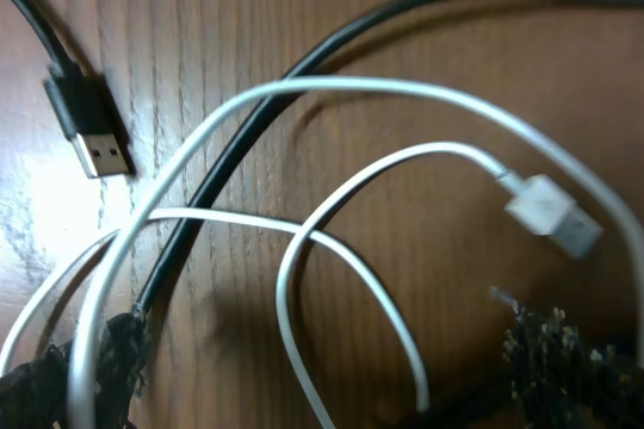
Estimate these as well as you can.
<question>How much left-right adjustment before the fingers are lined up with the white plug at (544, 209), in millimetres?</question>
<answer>Right: 69 mm</answer>
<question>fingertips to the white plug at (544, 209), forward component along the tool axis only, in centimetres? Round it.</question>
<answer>Approx. 4 cm</answer>
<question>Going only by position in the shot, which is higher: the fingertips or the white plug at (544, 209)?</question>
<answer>The white plug at (544, 209)</answer>
